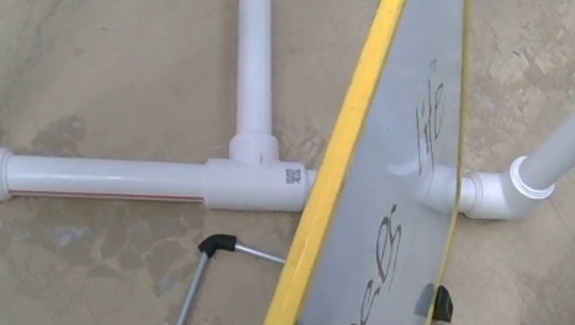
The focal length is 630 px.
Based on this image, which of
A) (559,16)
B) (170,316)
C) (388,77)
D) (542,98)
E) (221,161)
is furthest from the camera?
(559,16)

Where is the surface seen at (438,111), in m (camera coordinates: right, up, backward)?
(0.059, 0.019, -0.247)

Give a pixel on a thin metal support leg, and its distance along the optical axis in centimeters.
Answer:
(200,271), 40.8 centimeters

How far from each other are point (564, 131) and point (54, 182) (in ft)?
1.04

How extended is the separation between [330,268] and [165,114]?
33.6cm

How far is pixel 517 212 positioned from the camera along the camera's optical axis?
1.446 feet

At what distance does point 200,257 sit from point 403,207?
0.728ft

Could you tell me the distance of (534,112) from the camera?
0.52 m

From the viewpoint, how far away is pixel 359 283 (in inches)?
6.99

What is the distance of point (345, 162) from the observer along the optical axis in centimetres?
14.2

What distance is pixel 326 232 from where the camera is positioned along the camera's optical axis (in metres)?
0.14

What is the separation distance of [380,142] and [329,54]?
13.85 inches

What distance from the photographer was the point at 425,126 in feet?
0.76

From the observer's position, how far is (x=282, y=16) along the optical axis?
0.52 meters

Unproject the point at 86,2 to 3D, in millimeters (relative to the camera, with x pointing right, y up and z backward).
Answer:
(-153, 121, -497)

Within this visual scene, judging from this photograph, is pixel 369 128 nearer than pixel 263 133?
Yes

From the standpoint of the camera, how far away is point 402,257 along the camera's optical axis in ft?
0.76

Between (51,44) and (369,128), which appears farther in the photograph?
(51,44)
